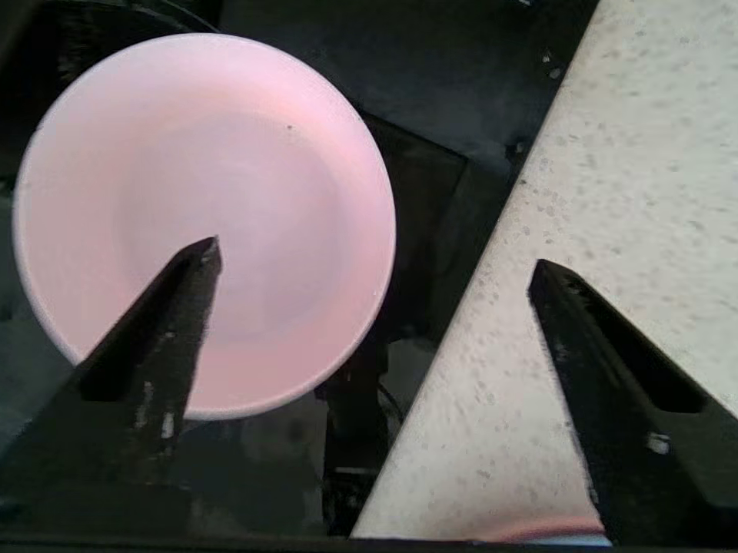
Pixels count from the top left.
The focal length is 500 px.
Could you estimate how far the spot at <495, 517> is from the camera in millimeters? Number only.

231

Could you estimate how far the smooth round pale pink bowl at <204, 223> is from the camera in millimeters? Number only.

197

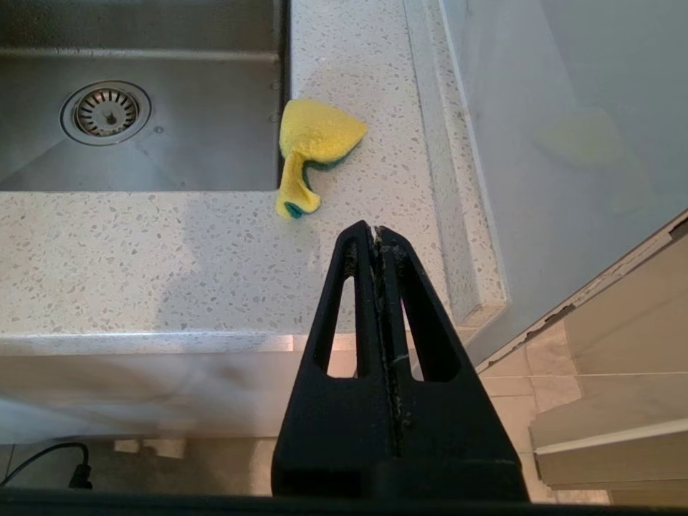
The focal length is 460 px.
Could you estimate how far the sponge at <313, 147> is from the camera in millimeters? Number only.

273

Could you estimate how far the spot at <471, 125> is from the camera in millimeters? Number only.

251

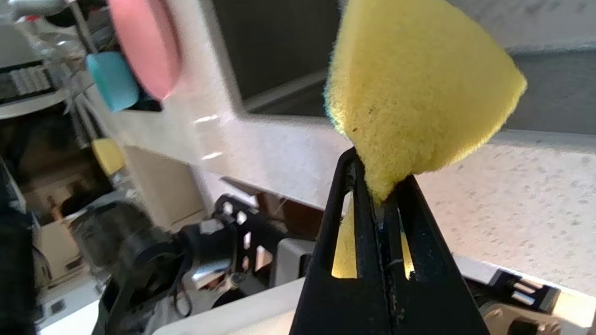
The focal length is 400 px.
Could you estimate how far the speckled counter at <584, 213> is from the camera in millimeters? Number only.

221

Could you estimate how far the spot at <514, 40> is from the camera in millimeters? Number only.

395

